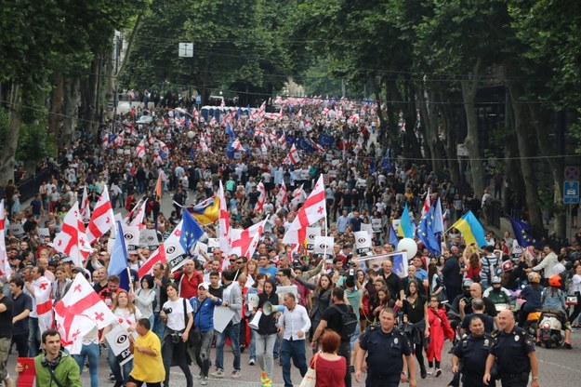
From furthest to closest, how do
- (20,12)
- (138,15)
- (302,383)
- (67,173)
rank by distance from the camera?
(138,15) → (67,173) → (20,12) → (302,383)

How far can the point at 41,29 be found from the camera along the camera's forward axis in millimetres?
28531

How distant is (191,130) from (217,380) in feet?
176

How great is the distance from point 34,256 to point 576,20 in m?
11.2

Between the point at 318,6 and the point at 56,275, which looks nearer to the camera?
the point at 56,275

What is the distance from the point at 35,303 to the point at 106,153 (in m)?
38.3

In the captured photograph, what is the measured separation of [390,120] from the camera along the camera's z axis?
60.9m

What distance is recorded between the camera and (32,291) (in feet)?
59.0

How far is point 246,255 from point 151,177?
27.5 m

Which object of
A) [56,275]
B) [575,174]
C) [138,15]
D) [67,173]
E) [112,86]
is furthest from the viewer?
[112,86]

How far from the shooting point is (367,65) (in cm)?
4653

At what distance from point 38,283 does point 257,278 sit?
2.97 meters

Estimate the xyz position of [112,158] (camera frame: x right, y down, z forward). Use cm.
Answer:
(-710, -139, 5444)

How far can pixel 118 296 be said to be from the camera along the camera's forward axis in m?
15.7

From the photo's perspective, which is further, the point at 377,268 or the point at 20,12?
the point at 20,12

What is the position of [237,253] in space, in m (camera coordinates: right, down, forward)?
(-0.88, 0.99, 22.67)

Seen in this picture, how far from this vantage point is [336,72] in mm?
51688

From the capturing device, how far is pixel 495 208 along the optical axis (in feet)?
142

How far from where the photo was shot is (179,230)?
23953mm

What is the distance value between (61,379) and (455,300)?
7.85 metres

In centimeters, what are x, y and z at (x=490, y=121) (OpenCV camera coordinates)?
(899, -324, 6159)

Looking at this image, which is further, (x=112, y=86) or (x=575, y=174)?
(x=112, y=86)

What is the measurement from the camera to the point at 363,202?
45.5m
